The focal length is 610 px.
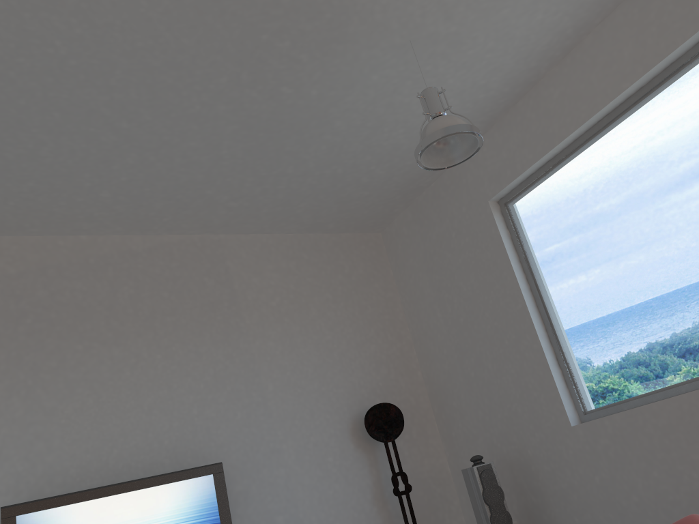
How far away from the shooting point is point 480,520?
14.4 ft

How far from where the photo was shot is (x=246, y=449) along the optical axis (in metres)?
4.63

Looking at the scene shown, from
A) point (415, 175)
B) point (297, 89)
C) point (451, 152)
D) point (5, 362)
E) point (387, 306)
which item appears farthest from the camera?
point (387, 306)

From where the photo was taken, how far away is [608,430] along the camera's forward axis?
13.0ft

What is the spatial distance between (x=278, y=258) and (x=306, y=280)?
323 millimetres

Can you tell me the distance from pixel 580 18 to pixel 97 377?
408 centimetres

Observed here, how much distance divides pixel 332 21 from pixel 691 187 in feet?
7.53

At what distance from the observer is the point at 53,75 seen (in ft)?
10.4

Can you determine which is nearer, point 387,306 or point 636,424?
point 636,424

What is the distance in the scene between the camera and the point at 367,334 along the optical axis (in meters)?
5.59

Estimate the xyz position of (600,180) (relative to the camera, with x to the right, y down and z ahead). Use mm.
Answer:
(1695, -551, 4090)

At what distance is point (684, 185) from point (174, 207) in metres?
3.54

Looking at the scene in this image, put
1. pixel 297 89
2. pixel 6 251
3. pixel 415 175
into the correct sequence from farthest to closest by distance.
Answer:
pixel 415 175, pixel 6 251, pixel 297 89

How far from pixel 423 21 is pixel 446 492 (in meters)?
3.83

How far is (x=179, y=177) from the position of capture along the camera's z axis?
4.35m

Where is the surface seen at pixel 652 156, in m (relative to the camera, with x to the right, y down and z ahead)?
(1.88, -0.66, 3.76)

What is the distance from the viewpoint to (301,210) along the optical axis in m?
5.30

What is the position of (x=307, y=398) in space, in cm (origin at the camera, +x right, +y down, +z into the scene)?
(-35, 113, 504)

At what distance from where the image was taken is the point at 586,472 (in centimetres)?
411

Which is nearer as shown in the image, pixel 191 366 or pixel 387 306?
pixel 191 366

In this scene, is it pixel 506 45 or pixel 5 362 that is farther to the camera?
pixel 5 362

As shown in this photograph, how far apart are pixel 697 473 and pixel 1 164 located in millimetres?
4522

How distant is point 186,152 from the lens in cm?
409
